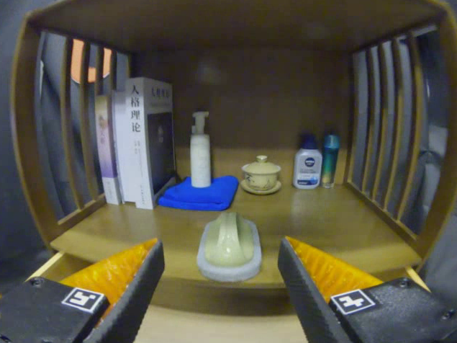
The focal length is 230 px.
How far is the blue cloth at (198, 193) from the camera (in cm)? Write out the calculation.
True size: about 13.6 cm
Endpoints: (164, 193), (234, 193)
Size in pixels = 234 - 164 = 70 px
Distance = focal length * true size / size in pixels = 230 * 13.6 / 70 = 44.7 cm
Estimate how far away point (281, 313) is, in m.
0.212
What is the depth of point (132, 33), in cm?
33.6
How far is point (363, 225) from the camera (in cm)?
31.6
